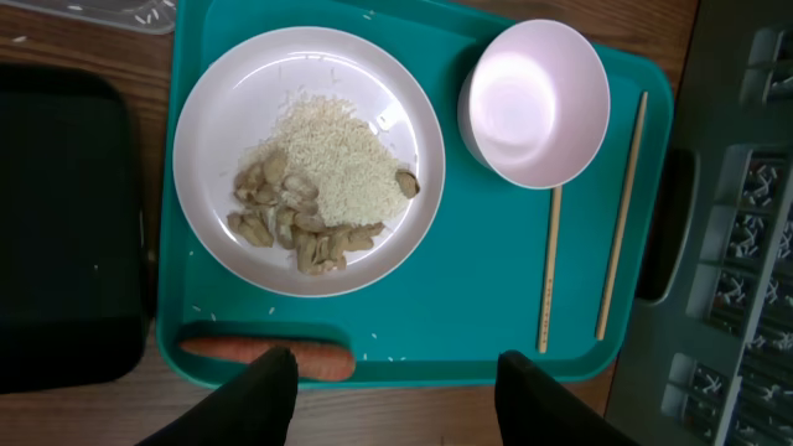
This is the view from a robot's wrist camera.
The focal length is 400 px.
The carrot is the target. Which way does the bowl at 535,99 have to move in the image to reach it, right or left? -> Left
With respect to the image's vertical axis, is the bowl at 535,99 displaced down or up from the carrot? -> Up
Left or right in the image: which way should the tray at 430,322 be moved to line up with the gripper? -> Left
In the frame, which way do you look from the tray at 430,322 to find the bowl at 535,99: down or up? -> Up
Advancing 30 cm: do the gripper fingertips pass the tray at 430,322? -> Yes
